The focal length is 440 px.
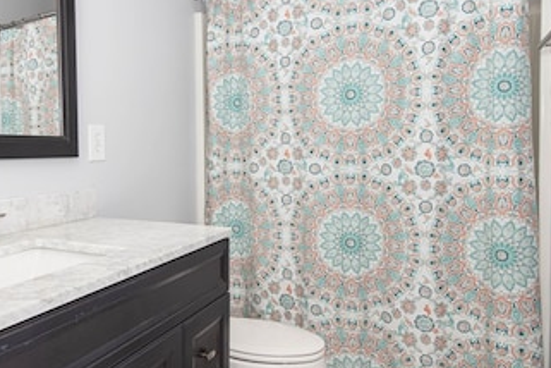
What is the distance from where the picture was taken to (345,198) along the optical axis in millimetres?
1939

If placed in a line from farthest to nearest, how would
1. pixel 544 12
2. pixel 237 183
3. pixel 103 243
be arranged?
pixel 237 183 → pixel 544 12 → pixel 103 243

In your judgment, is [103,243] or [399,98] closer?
[103,243]

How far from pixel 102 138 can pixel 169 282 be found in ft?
2.41

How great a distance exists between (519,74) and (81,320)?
5.37 ft

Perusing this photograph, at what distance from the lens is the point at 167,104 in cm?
196

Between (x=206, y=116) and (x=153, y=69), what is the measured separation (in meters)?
0.44

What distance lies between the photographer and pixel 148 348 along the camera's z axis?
1010 millimetres

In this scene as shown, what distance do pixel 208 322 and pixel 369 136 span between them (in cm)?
103

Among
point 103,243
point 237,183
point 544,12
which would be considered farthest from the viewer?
point 237,183

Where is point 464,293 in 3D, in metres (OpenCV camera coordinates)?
(0.74, 0.43, 1.79)

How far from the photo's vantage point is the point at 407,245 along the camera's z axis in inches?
73.1

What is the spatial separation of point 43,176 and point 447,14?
5.16 ft

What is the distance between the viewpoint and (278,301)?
209 cm

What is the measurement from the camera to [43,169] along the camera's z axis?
1364 millimetres

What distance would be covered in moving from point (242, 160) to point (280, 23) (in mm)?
658

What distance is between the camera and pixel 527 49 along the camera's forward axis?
5.39 ft

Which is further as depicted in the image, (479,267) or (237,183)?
(237,183)

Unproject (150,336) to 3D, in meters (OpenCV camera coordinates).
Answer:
(-0.29, 0.35, 1.02)

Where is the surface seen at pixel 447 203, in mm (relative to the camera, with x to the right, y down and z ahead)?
(677, 75, 1789)

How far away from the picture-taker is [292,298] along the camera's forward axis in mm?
2069

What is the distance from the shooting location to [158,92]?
6.21 feet

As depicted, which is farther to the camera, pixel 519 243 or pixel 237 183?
pixel 237 183
